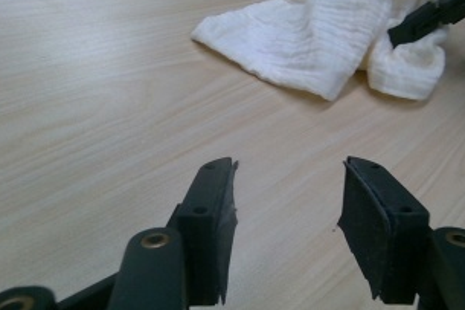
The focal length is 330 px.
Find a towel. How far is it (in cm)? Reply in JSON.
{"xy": [305, 37], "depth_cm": 27.4}
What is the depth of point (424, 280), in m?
0.072
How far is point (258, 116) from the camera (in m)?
0.229
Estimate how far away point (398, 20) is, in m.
0.284
